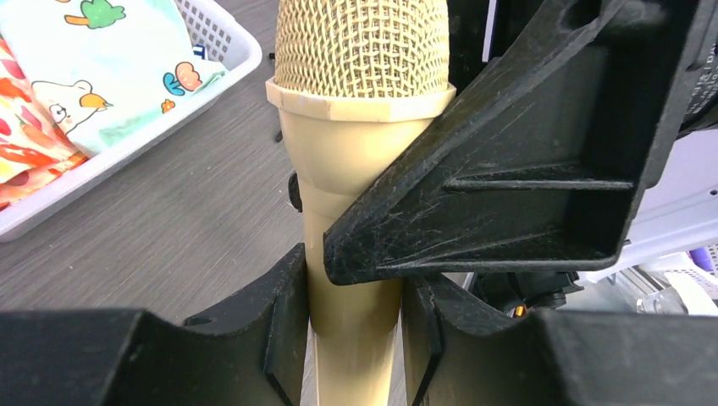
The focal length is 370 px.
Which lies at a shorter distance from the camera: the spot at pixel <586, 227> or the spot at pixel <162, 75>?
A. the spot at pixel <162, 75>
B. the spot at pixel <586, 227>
B.
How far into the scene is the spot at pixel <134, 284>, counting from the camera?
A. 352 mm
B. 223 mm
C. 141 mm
A.
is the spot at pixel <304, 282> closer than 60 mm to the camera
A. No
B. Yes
A.
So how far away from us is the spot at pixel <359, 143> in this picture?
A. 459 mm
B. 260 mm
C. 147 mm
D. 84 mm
D.
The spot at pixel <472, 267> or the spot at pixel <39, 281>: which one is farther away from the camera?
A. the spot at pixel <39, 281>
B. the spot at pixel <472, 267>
A.
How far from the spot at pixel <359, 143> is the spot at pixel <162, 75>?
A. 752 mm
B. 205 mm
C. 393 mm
C.
